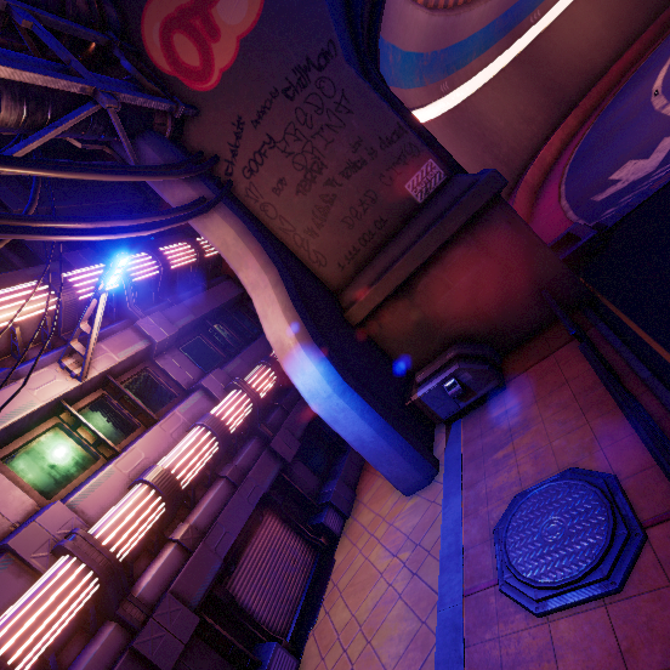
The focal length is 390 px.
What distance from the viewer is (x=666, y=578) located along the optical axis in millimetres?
3928

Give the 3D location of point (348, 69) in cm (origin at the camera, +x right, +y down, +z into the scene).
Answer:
(35, -643, 961)

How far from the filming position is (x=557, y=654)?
4165 mm

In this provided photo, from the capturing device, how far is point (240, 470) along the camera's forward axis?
9.63 m

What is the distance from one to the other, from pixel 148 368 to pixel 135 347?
827 mm

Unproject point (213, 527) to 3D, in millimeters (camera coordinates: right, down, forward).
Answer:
(-2547, 4039, 8064)

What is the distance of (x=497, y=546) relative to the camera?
5867 mm

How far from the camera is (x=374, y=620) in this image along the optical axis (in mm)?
6765

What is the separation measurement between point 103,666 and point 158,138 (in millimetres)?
11004

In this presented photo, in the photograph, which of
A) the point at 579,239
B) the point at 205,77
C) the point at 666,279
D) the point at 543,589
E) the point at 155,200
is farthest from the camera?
the point at 155,200

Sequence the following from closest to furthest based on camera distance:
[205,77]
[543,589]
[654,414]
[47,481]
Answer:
[543,589] < [654,414] < [47,481] < [205,77]

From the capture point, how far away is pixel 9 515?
6.42 m

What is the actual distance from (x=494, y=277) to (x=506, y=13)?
31.5 metres

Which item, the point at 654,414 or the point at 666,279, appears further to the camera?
the point at 666,279

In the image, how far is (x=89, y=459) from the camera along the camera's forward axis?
8.03m

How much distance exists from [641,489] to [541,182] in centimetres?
2608

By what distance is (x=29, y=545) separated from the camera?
19.4 ft

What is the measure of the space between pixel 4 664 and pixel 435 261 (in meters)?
10.5

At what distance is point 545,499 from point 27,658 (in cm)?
736

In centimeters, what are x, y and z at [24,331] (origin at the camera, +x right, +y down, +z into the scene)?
(-644, -5, 817)

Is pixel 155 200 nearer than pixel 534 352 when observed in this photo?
No

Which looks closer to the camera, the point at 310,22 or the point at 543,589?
the point at 543,589

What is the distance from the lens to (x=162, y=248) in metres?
12.1
